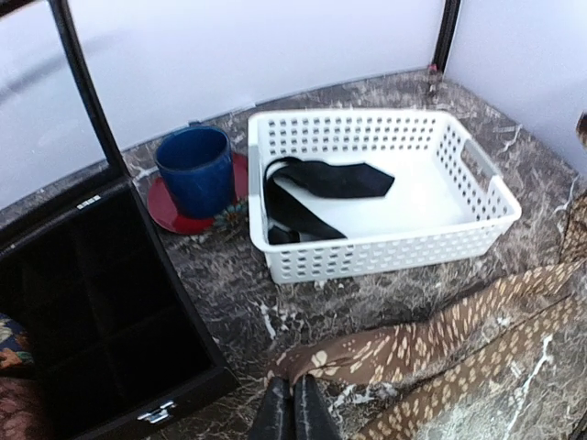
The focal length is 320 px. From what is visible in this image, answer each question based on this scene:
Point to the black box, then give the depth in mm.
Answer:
(110,303), 263 mm

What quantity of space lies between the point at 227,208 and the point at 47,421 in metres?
0.313

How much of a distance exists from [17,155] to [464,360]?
707mm

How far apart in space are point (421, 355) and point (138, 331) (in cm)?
26.4

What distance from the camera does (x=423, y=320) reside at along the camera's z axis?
0.298 meters

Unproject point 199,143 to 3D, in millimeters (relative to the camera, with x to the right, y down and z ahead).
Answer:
(-108, -98, 377)

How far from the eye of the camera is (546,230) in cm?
36.6

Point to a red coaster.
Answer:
(165, 205)

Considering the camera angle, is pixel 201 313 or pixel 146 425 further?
pixel 201 313

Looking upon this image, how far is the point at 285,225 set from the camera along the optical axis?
0.349 meters

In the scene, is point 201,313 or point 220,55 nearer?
point 201,313

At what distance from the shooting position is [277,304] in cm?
31.7

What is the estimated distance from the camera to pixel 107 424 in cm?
17.0

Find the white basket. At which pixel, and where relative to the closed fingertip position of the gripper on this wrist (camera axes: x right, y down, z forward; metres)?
[367, 261], offset (0.079, -0.014, 0.212)

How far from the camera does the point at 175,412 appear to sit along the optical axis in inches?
8.36

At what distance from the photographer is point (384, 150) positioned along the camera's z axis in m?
0.446

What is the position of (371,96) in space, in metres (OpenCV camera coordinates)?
(0.173, -0.253, 0.590)

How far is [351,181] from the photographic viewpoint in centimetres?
41.9

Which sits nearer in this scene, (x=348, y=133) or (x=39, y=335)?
(x=39, y=335)

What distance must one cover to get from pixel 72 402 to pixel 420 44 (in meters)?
0.958
